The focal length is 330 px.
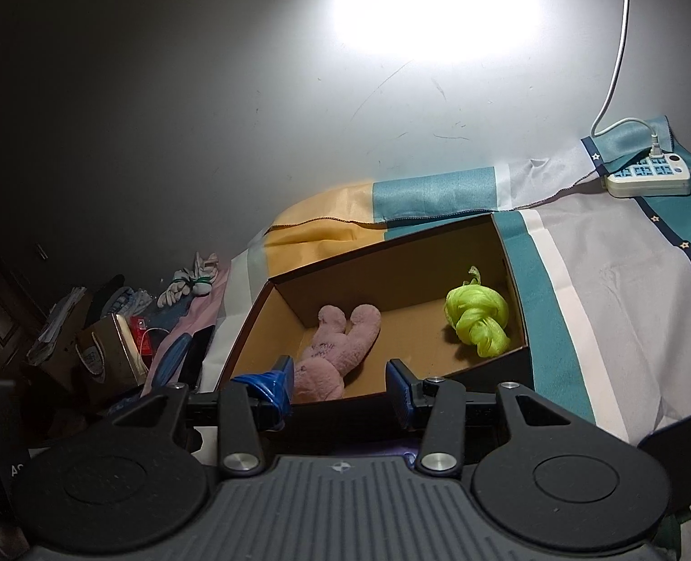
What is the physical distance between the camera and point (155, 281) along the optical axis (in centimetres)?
98.8

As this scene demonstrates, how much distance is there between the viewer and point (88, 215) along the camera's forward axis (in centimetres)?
89.8

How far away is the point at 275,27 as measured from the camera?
485mm

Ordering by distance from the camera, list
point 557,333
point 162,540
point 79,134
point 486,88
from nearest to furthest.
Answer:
point 162,540 < point 557,333 < point 486,88 < point 79,134

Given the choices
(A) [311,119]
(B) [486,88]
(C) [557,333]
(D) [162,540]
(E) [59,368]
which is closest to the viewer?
(D) [162,540]

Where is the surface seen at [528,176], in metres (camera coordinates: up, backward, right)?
(0.189, -0.528, 0.331)

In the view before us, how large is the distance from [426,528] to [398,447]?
23.8cm

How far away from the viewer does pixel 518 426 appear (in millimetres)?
64

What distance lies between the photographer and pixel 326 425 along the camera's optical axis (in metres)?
0.298

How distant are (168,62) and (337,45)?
1.248 ft

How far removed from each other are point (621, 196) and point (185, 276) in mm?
1055

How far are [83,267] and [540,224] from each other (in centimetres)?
152.8

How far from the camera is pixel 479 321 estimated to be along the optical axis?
339mm

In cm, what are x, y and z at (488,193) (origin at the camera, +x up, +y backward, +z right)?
(15.3, -54.2, 25.0)

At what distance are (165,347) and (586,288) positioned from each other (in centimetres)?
81.9

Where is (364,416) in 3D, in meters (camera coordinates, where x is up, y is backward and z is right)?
(-0.115, -0.271, 0.016)

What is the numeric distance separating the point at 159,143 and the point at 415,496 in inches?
34.33

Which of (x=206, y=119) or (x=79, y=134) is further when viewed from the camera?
(x=79, y=134)

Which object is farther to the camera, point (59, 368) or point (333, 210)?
point (59, 368)

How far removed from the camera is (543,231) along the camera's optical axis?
0.438 m

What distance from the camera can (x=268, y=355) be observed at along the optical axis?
44.7cm

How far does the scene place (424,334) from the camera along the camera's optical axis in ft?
1.377

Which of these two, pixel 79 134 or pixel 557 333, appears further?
pixel 79 134
